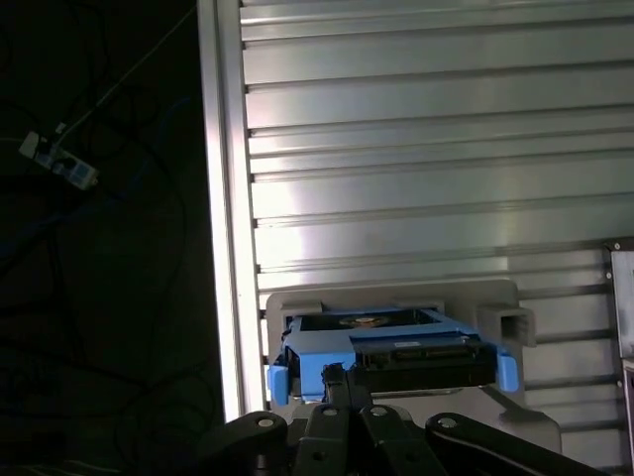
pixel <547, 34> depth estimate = 13.6 inches
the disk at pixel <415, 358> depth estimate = 7.3 inches
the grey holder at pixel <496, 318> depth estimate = 11.6 inches
